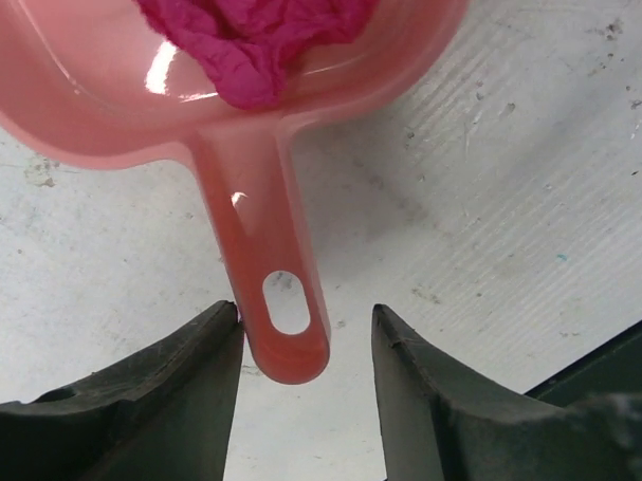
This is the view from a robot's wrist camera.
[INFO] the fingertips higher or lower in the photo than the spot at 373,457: higher
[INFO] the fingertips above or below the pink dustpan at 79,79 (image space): below
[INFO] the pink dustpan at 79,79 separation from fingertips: 0.103 m
